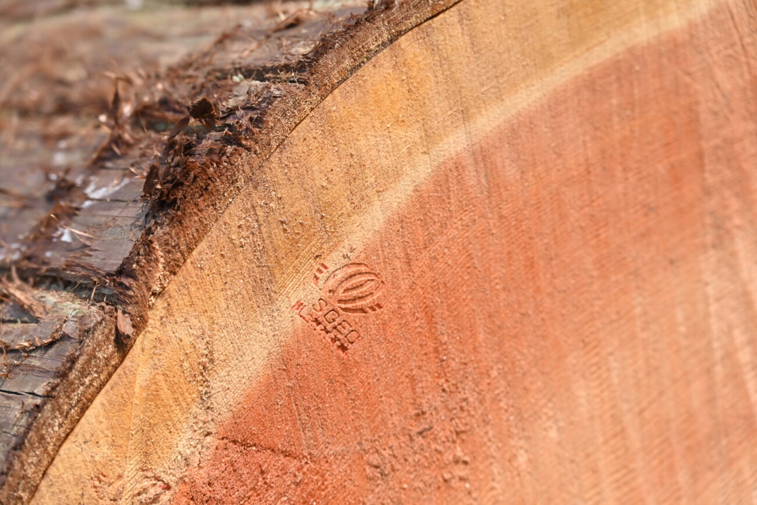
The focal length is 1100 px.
Q1. The point at (190, 331) is less than 60 cm from camera, true?
A1. yes

Q2. Would the branded logo stamp be more than 30 cm from the camera in this shot?
A2. yes

Q3. From where this photo was taken, how far away is the point at (340, 50) in centimetres?
A3. 35.2 cm

Q4. How far into the scene is the point at (591, 205), counting from the camera in centimetres?
A4. 43.6 cm

Q5. What distance is the point at (693, 340) from the camera at in centimetres?
A5. 48.0 cm

Q6. distance from the point at (693, 340) to the branded logo stamp located at (342, 302) in centimetres?
A6. 19.0 cm

